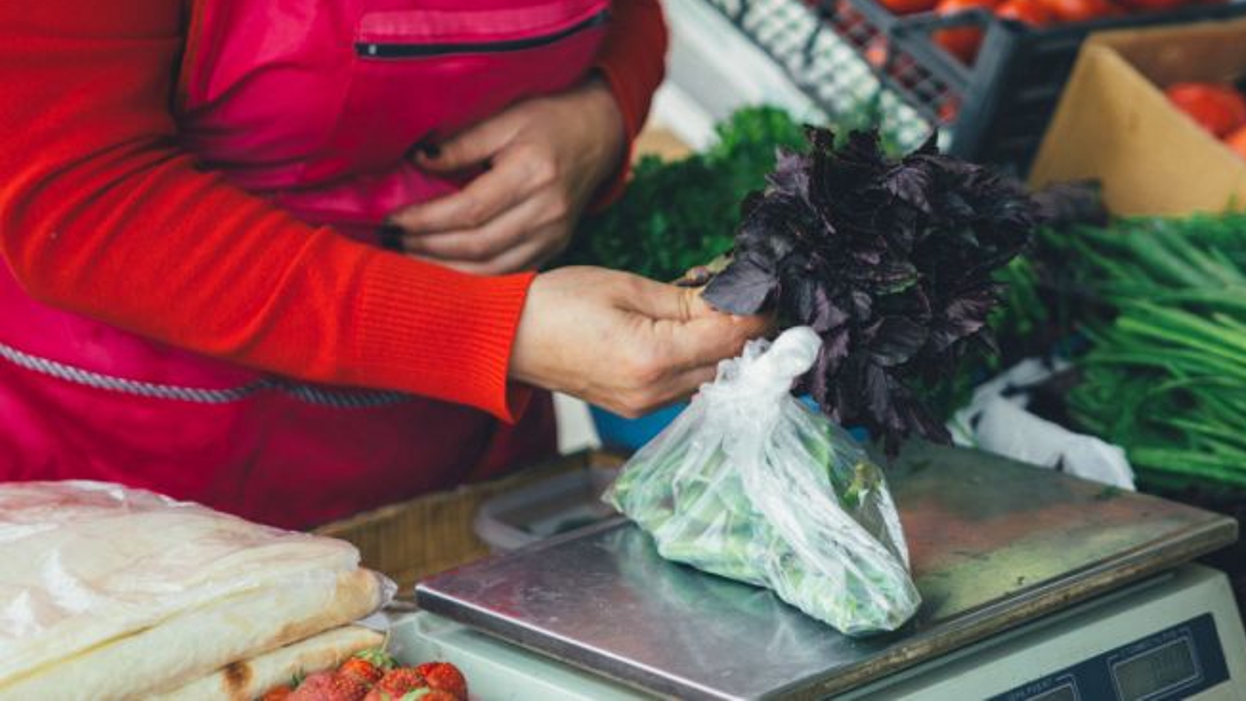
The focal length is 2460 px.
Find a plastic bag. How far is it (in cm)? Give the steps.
Position in the image: (773, 497)
Edges: (685, 413), (910, 616)
Size in pixels = sqrt((910 - 685)^2 + (616 - 413)^2) = 303 px
Real size ≈ 14.4 cm
Depth = focal length * real size / size in pixels = 2460 * 14.4 / 303 = 116.9 cm
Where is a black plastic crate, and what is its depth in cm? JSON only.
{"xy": [870, 33], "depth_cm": 176.6}
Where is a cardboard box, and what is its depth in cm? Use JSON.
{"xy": [1237, 50], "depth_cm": 179.9}
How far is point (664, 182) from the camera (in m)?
1.46
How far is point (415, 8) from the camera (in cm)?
123.7
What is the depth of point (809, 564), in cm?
114.2
